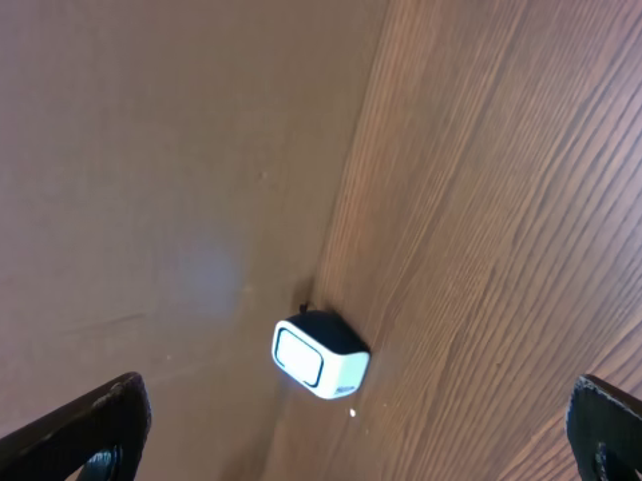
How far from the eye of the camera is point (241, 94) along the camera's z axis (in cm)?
46.0

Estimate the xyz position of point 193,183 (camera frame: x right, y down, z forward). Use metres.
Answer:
(-0.141, -0.064, 0.497)

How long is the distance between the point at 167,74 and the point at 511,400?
1.498 feet

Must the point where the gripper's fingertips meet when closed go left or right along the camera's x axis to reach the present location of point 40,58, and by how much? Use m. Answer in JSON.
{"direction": "left", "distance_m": 0.231}

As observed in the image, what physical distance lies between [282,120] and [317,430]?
55.0 centimetres

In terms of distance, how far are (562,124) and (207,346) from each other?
565 mm

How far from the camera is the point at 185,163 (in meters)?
0.48

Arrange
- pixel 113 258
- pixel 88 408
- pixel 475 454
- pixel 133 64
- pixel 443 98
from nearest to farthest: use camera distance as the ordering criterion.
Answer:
pixel 88 408 < pixel 133 64 < pixel 443 98 < pixel 475 454 < pixel 113 258

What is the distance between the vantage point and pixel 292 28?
44.3 centimetres

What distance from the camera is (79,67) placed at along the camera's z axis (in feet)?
1.24

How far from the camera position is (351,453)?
69.2cm

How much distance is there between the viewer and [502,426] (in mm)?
431

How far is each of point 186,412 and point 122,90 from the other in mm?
552

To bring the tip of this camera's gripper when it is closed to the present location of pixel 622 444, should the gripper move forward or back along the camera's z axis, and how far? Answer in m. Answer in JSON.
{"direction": "back", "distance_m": 0.022}

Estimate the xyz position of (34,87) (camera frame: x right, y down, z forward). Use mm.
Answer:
(-235, -126, 373)

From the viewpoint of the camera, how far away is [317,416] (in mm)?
766

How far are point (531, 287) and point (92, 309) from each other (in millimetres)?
487

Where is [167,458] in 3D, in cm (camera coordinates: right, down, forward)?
(-27.6, 39.7, 81.0)

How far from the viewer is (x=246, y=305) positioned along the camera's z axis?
66.5cm

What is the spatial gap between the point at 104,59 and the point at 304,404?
2.103 ft

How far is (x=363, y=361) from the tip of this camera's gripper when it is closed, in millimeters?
530

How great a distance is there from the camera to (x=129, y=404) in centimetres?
9.1

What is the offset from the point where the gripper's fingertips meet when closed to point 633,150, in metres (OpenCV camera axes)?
(0.218, -0.100, 0.199)

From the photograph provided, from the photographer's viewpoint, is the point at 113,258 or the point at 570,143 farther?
the point at 113,258

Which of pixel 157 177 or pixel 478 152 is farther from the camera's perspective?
pixel 157 177

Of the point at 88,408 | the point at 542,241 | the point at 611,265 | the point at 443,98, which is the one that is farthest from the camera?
the point at 443,98

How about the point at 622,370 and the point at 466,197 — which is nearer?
the point at 622,370
